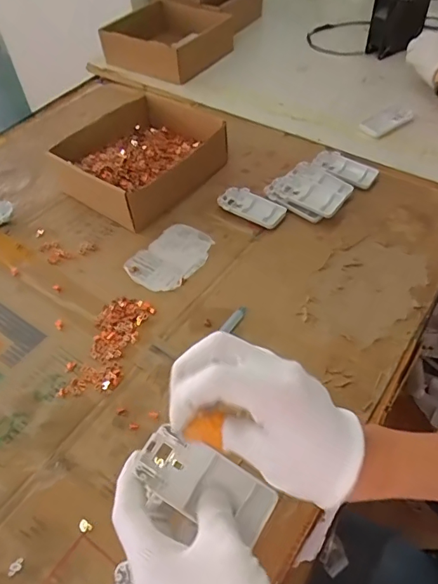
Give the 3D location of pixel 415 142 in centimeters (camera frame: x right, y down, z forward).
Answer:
(30.0, -22.8, 70.6)

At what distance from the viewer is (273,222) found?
61.9 centimetres

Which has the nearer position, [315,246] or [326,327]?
[326,327]

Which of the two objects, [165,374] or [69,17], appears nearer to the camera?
[165,374]

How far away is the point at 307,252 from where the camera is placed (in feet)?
1.973

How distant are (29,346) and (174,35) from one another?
0.808 metres

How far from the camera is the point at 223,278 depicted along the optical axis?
57.7 cm

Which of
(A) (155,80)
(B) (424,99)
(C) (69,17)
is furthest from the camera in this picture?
(C) (69,17)

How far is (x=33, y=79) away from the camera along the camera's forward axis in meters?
1.330

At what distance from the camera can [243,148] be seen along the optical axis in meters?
0.735

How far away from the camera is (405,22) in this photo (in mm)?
860

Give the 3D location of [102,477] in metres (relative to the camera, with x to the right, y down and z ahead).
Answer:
(-0.109, 0.173, 0.433)

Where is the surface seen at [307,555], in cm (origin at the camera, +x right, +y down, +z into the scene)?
(7.5, 22.4, 39.2)

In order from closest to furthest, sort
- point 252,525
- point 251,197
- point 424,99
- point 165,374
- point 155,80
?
point 252,525 < point 165,374 < point 251,197 < point 424,99 < point 155,80

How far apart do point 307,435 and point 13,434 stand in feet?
1.052

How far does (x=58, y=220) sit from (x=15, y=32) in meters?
0.867

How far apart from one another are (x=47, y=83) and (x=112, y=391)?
1.160 meters

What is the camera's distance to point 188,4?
0.943 metres

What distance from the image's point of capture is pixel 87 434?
45.8cm

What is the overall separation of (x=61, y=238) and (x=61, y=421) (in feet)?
0.886

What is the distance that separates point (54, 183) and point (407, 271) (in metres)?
0.530

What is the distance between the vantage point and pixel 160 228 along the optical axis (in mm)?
643

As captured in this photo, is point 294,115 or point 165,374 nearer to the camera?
point 165,374
